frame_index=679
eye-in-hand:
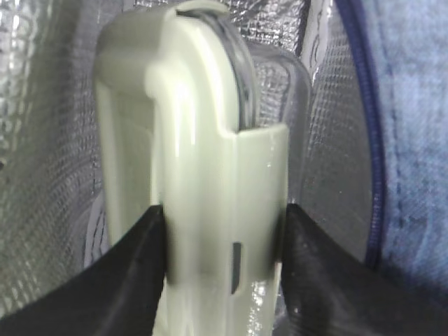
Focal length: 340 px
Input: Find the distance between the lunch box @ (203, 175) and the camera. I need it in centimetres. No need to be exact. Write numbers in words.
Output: nine centimetres
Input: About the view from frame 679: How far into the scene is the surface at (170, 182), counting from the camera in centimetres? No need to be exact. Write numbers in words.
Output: ten centimetres
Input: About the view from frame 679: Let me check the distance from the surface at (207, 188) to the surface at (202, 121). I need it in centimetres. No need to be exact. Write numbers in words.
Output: two centimetres
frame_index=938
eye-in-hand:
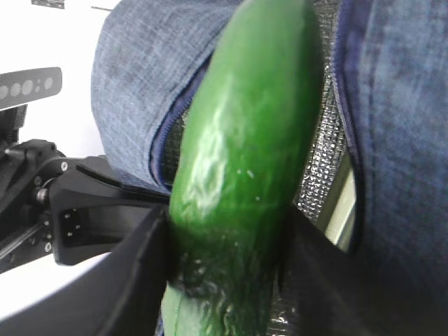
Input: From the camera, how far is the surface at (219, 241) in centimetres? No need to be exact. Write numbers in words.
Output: ten centimetres
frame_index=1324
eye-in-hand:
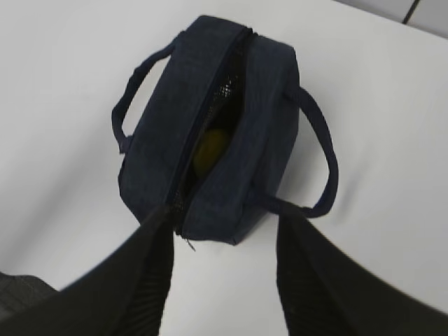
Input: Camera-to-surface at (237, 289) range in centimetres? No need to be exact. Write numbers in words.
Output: forty-five centimetres
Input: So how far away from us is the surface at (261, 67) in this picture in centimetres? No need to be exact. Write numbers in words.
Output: thirty-one centimetres
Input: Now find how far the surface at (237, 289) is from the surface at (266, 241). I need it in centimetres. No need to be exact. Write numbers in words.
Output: seven centimetres
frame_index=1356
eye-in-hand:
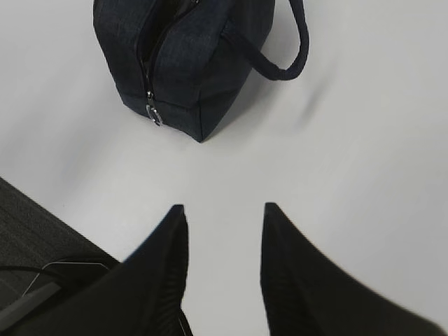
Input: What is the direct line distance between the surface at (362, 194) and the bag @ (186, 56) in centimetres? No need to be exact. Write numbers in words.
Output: twenty-eight centimetres
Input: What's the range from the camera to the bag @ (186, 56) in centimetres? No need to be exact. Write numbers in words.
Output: thirty-one centimetres
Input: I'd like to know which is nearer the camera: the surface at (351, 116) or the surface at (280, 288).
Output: the surface at (280, 288)
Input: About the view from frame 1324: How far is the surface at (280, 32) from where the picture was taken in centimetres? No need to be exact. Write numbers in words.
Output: fifty-four centimetres
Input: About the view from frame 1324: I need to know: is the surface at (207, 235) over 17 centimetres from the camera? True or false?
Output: true
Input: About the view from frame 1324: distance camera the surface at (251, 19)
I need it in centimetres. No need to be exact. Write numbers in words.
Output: fifty-five centimetres
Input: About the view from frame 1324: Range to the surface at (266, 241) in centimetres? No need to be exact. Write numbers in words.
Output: forty-six centimetres
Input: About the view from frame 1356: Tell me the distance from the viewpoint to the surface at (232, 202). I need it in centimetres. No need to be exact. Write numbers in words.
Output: forty-four centimetres
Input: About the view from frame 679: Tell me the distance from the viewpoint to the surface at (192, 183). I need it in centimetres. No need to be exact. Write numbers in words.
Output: ten centimetres
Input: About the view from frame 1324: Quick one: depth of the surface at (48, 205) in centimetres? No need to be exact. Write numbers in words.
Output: fifty-two centimetres
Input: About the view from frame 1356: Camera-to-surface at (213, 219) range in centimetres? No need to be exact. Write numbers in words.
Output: forty-three centimetres
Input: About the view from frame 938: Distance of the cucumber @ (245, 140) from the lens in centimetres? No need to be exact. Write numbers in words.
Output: nine centimetres
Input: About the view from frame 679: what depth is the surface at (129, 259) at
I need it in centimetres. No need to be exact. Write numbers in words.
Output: eight centimetres
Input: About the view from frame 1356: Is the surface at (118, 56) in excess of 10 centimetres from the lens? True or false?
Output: true
